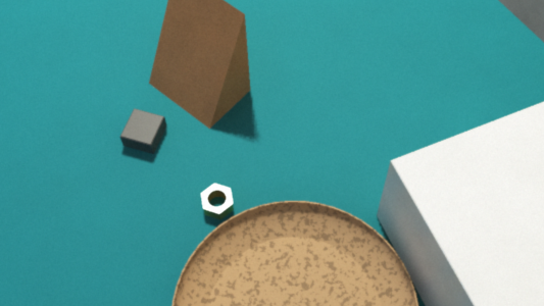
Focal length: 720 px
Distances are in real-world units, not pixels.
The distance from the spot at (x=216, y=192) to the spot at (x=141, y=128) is 94 mm.
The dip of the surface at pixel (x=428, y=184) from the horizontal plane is 0°.
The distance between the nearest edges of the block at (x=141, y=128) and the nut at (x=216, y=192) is 67 mm.
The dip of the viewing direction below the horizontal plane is 60°.
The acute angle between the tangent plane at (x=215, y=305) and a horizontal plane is 0°.
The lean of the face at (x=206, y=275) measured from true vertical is 63°.
